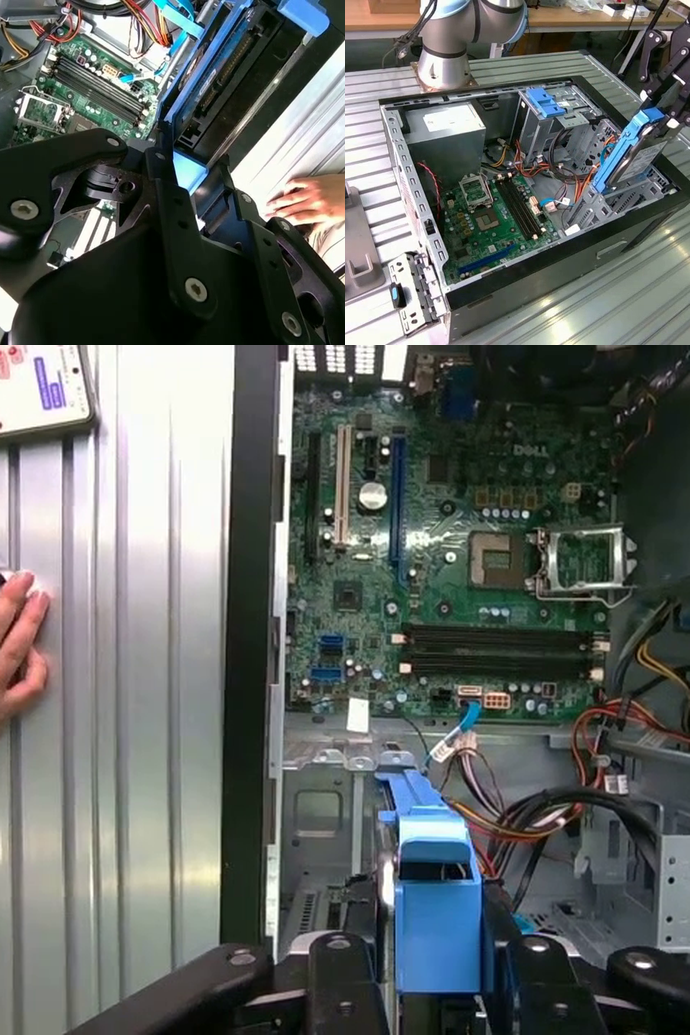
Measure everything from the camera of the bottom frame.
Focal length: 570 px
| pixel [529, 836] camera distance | 14 inches. |
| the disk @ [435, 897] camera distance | 5 inches. |
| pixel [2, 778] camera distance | 18 inches. |
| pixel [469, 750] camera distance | 16 inches. |
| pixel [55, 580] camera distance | 18 inches. |
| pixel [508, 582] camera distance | 17 inches. |
